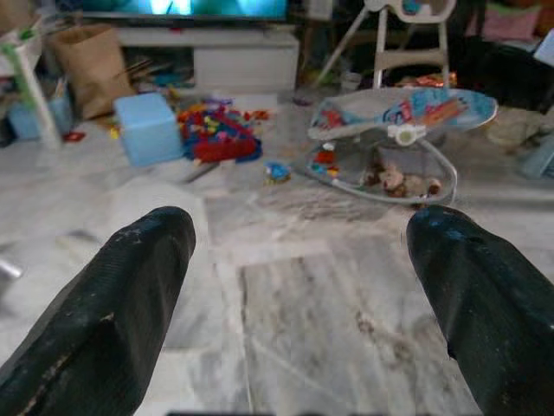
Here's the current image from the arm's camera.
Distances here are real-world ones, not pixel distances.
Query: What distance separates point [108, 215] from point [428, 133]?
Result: 45.6 inches
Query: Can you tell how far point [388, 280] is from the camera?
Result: 43.2 inches
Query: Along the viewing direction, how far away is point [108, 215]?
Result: 47.2 inches
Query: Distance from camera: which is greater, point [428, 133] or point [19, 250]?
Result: point [428, 133]
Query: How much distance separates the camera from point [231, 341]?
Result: 35.6 inches
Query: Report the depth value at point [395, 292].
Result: 41.9 inches
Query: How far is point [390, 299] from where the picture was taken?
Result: 41.1 inches
